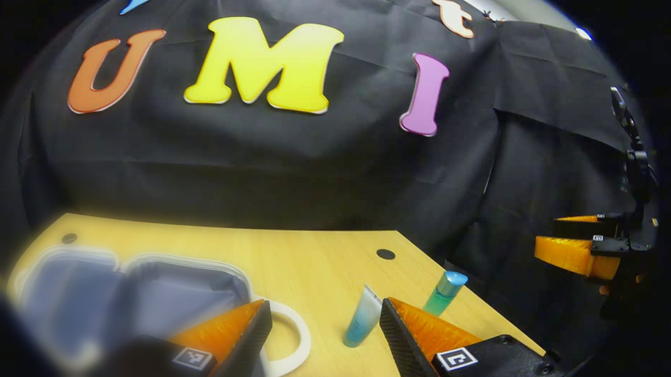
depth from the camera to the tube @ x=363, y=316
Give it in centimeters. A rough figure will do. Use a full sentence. Seen from the camera, the tube @ x=363, y=316 lies at a depth of 22 cm.
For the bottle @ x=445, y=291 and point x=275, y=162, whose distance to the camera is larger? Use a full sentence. Out of the bottle @ x=445, y=291 and point x=275, y=162, the one further from the camera is point x=275, y=162.
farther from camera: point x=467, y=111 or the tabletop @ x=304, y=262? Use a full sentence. Of point x=467, y=111 and the tabletop @ x=304, y=262, the camera is farther from point x=467, y=111.
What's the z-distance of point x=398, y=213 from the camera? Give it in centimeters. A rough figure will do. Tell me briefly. Looking through the camera, point x=398, y=213 is about 68 cm away.
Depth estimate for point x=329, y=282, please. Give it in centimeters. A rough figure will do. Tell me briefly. The depth of point x=329, y=282 is 41 cm.
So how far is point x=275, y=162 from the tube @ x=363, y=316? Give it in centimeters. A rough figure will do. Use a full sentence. Measured in 3D, the distance from point x=275, y=162 to the tube @ x=363, y=316 is 42 cm.
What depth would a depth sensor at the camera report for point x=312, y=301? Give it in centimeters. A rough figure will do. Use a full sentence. Relative to the camera, point x=312, y=301 sits at a depth of 34 cm.
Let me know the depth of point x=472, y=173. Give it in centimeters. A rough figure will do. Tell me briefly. From the lens, point x=472, y=173 is about 73 cm away.
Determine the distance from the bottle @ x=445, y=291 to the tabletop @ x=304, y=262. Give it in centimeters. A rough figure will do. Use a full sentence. As the crow flies, the bottle @ x=445, y=291 to the tabletop @ x=304, y=262 is 29 cm.
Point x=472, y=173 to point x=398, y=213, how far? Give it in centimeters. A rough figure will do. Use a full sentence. Measured in 3D, the distance from point x=472, y=173 to point x=398, y=213 is 35 cm.
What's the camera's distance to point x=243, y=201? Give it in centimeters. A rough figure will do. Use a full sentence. From where the picture was taken, point x=243, y=201 is about 52 cm away.
